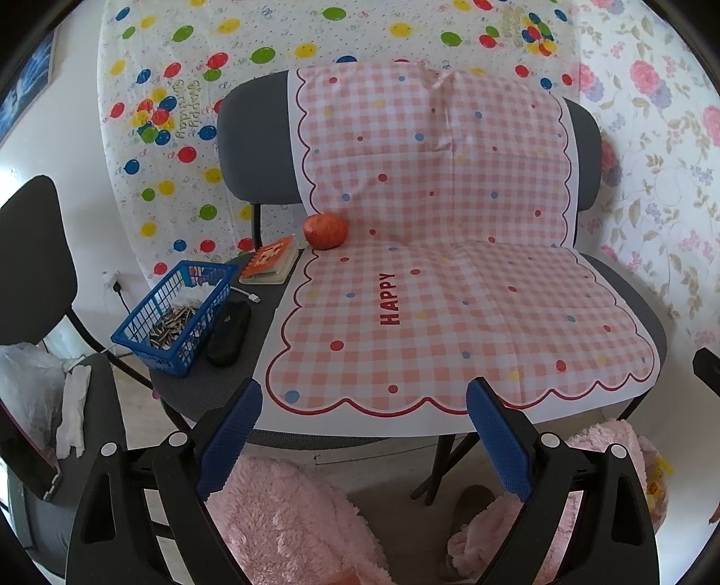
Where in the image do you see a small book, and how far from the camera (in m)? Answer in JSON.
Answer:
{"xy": [270, 261], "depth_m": 0.422}

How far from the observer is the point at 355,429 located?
0.237 m

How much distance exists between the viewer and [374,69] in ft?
1.193

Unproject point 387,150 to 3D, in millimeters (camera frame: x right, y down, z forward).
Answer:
(43, -269, 425)

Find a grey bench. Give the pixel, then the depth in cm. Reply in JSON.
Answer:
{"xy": [221, 386], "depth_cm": 26.5}

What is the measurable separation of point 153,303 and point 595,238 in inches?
42.50

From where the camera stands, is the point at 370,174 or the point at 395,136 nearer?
the point at 395,136

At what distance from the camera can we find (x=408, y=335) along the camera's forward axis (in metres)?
0.308

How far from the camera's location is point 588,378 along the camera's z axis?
0.246m

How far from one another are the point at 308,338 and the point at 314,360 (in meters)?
0.037

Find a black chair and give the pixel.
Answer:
[32, 270]

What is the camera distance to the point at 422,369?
27.1cm

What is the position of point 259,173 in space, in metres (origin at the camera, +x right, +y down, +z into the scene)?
(-0.193, -0.252, 0.453)

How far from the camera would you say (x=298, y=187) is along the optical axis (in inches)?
18.68

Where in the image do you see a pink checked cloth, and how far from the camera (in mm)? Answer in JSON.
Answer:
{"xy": [450, 297], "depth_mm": 350}

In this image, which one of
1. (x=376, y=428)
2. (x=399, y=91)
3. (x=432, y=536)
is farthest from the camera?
(x=432, y=536)

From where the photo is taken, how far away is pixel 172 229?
23.96 inches

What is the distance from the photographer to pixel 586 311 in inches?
13.04

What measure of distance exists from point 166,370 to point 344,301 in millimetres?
246

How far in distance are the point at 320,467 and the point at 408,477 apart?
226 mm

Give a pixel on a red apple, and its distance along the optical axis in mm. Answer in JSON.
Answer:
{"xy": [325, 231], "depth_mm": 477}

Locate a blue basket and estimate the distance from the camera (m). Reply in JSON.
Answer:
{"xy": [176, 315], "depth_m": 0.292}

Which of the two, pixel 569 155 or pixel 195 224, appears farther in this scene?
pixel 195 224
